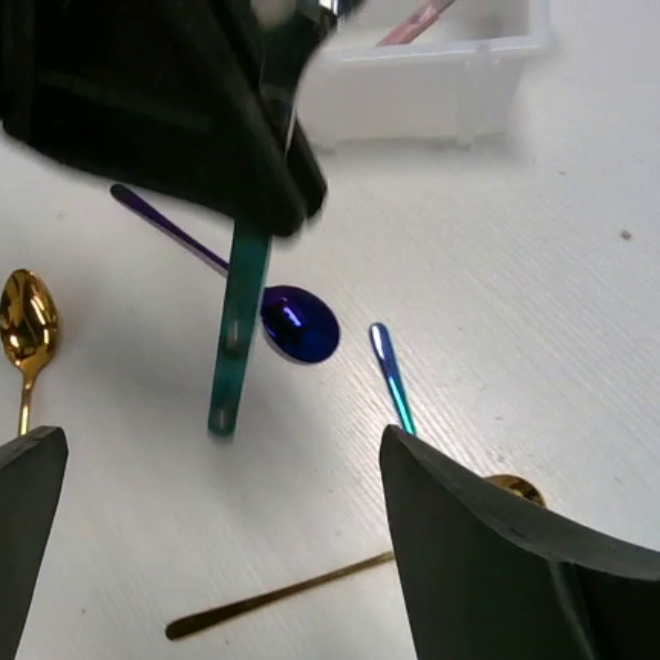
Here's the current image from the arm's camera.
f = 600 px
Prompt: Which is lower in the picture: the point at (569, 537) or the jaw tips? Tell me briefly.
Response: The point at (569, 537) is lower in the picture.

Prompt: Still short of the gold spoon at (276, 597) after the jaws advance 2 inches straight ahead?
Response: no

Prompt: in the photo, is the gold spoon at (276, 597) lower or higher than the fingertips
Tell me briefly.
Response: The gold spoon at (276, 597) is lower in the photo.

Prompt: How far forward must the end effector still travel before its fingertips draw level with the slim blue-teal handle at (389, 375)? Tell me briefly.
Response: Around 5.6 inches forward.

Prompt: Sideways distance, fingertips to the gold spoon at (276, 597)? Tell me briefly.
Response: Roughly 0.9 inches right.

